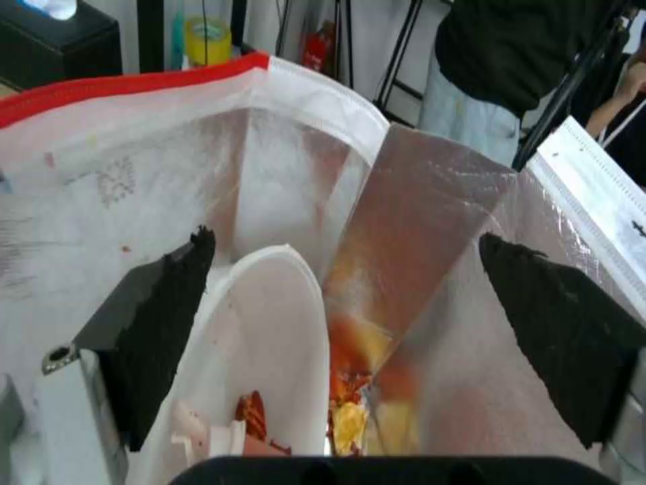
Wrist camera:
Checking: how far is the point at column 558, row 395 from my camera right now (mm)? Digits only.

91

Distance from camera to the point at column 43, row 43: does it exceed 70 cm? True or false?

False.

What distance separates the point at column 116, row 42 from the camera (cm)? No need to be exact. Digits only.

56

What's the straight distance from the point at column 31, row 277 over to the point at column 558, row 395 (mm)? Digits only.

220

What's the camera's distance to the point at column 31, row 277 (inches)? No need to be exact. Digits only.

6

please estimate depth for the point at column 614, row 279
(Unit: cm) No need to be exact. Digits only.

18

